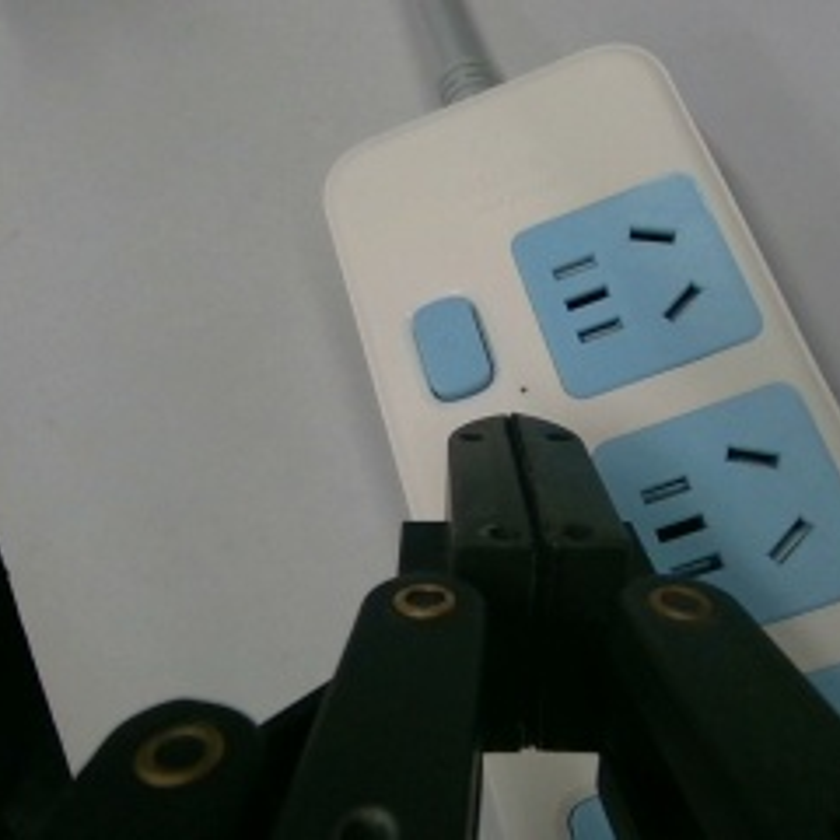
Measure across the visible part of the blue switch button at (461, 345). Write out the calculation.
Physical size ≈ 1.2 cm
Endpoints: (422, 359), (485, 338)
Apparent size = √((485 − 422)² + (359 − 338)²) = 66 px
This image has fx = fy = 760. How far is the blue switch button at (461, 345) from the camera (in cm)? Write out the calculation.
Distance from the camera = focal length × physical size ÷ apparent size = 760 × 1.2 ÷ 66 = 13.8 cm
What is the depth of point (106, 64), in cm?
21.7
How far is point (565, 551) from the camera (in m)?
0.071
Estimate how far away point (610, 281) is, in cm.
13.1
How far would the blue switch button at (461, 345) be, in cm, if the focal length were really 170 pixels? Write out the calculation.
Distance from the camera = focal length × physical size ÷ apparent size = 170 × 1.2 ÷ 66 = 3.1 cm
